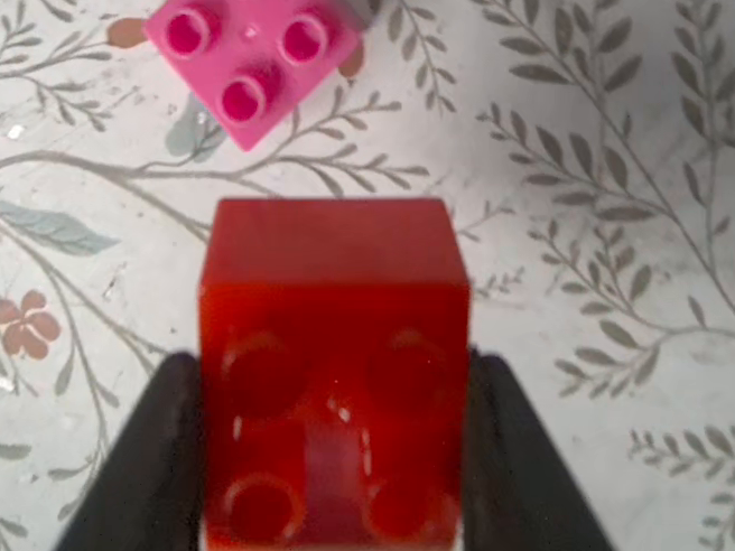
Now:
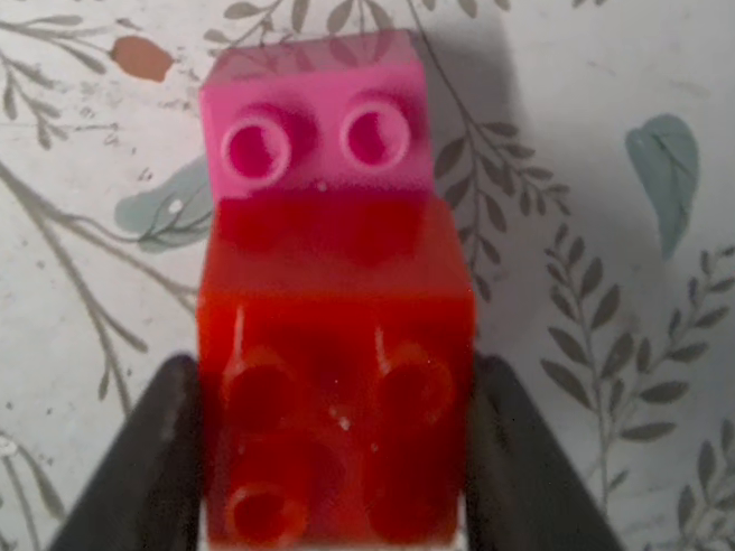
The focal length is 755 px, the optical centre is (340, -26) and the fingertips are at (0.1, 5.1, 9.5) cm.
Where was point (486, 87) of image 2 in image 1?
out of view
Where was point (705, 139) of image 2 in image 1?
out of view
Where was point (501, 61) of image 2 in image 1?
out of view
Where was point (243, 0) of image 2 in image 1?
out of view
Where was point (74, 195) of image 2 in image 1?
[135, 151]
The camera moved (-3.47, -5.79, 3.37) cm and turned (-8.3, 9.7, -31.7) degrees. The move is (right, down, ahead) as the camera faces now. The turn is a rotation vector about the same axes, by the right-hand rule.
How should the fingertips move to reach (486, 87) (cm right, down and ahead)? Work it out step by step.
Match in image 1: out of view, so can't triangulate
Depth ≈ 12.5 cm
Right of the camera = (x - centre x) · depth / focal length = (486 - 340) · 12.5 / 755 = 2.4 cm
Down from the camera = (y - centre y) · depth / focal length = (87 - (-26)) · 12.5 / 755 = 1.9 cm
From the fingertips = (right, down, depth) - fingertips = (2.4, 1.9, 12.5) - (0.1, 5.1, 9.5) = (2.3, -3.2, 3.0) cm
Would closing now pinch that exact spot? no
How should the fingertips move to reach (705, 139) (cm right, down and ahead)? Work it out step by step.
Match in image 1: out of view, so can't triangulate
Depth ≈ 12.6 cm
Right of the camera ≈ 6.1 cm
Down from the camera ≈ 2.6 cm
From the fingertips = (right, down, depth) - fingertips = (6.1, 2.6, 12.6) - (0.1, 5.1, 9.5) = (6.0, -2.5, 3.1) cm
Would closing now pinch that exact spot? no
